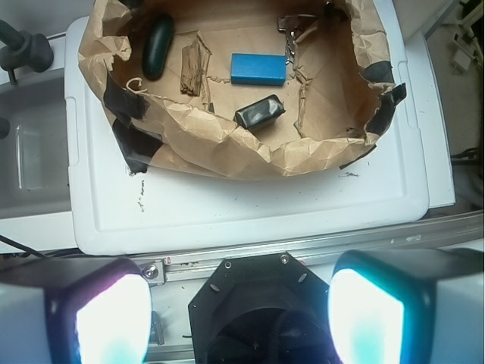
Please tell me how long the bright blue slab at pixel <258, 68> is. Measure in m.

0.062 m

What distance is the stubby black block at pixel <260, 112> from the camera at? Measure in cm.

25.3 cm

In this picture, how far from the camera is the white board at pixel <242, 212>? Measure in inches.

11.2 in

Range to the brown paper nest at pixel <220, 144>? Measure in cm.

17.4 cm

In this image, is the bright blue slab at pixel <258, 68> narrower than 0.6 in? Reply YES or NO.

NO

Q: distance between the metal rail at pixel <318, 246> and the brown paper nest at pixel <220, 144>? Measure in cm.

18.2 cm

